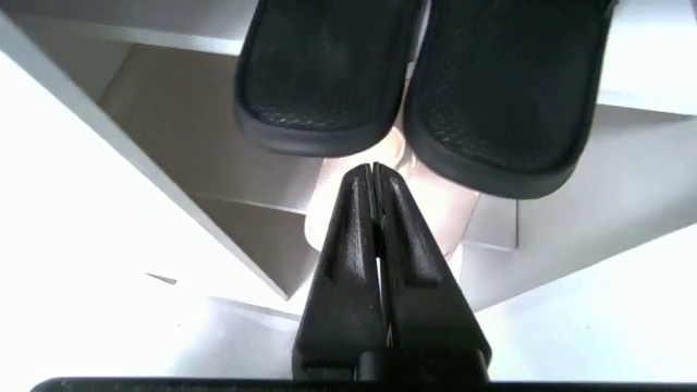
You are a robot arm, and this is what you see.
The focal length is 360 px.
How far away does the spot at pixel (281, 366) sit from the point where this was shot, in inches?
27.8 inches

